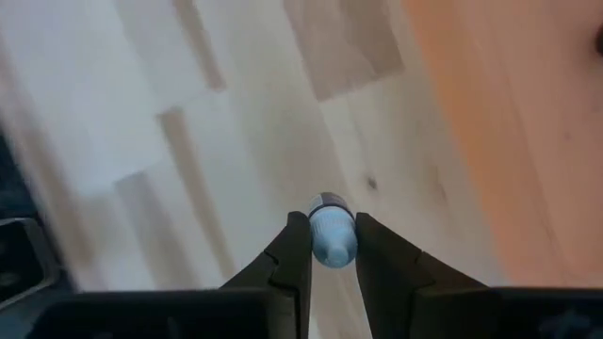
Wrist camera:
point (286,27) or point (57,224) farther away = point (57,224)
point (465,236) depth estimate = 6 inches
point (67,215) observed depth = 7 inches
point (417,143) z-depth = 6 inches
